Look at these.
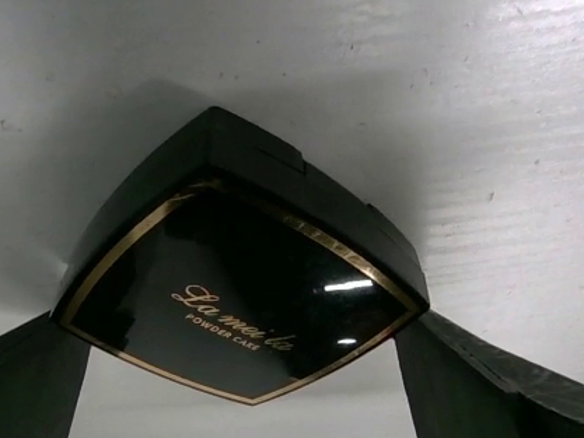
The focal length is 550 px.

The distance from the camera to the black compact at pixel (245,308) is one hundred eighteen millimetres.
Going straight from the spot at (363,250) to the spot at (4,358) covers seventy-one millimetres.
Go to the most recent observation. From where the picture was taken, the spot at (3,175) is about one hundred twelve millimetres away.
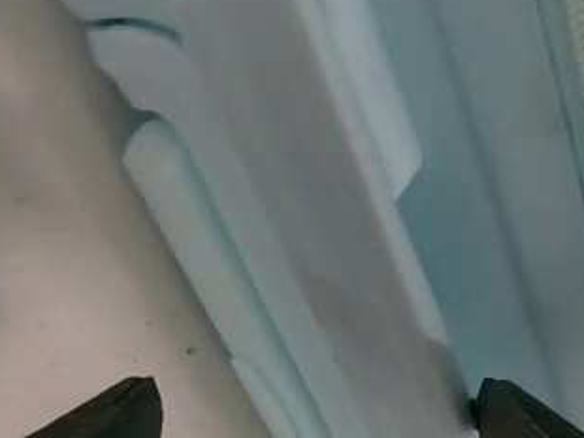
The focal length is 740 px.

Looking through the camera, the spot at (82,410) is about one hundred twenty-two millimetres away.
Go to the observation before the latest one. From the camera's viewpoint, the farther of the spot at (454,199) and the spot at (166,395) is the spot at (166,395).
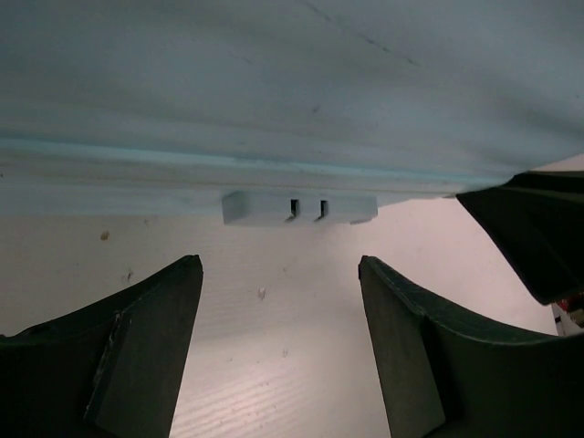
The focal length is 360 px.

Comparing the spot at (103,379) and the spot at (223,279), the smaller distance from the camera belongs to the spot at (103,379).
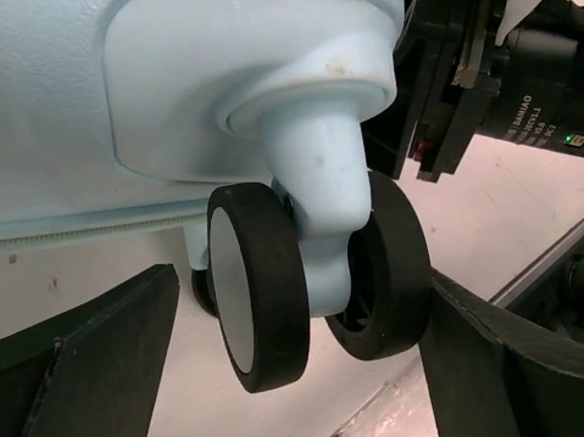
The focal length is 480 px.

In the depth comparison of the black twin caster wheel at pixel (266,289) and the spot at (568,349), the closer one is the spot at (568,349).
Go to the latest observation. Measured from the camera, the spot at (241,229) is one hundred fourteen millimetres away.
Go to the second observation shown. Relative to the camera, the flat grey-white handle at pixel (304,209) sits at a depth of one hundred thirty-four millimetres.
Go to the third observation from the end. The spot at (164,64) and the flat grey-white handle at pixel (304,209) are fifty millimetres apart.
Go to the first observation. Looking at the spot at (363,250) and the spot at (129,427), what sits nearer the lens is the spot at (363,250).
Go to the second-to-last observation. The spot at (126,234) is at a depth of two hundred sixteen millimetres.
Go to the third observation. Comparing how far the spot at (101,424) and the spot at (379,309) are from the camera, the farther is the spot at (379,309).
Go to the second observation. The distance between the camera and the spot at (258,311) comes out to one hundred ninety-two millimetres.
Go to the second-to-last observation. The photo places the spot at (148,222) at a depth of two hundred twenty-four millimetres.
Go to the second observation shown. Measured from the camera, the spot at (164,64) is one hundred sixty-one millimetres away.
